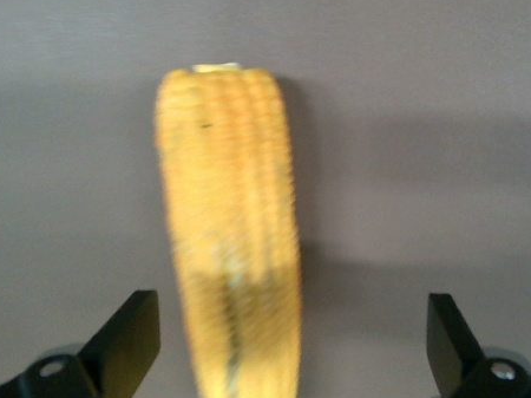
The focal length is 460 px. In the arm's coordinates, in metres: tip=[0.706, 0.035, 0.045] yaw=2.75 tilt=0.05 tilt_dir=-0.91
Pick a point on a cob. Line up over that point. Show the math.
Cob: at (233, 260)
Spot straight below the gripper: (299, 296)
Error right in the picture ~ -0.020 m
Error up in the picture ~ 0.020 m
Picture right, in the arm's axes = (cos(yaw), sin(yaw)) = (cos(2.75), sin(2.75)) = (-0.924, 0.382)
Picture up, in the arm's axes = (-sin(yaw), cos(yaw)) = (-0.382, -0.924)
Move = error right * picture right + error up * picture up = -0.020 * (-0.924, 0.382) + 0.020 * (-0.382, -0.924) = (0.011, -0.026) m
Target = tip + move = (0.706, 0.035) + (0.011, -0.026) = (0.717, 0.009) m
Distance to move = sqrt(0.011**2 + (-0.026)**2) = 0.028 m
Lined up to begin with (within 0.02 m)? 0.028 >= 0.02, so no
